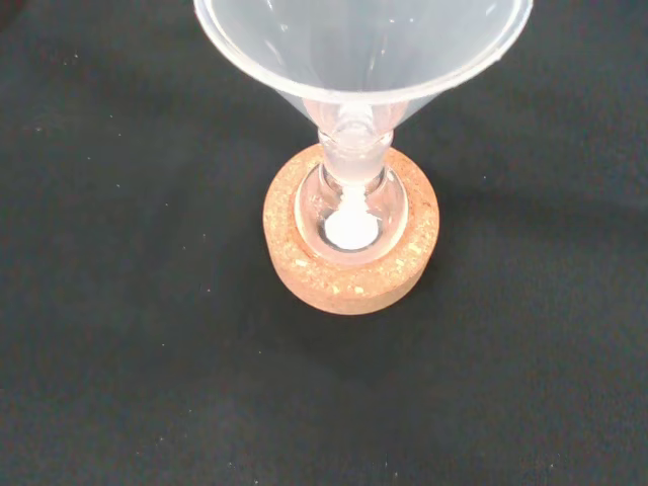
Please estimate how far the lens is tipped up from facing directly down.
22°
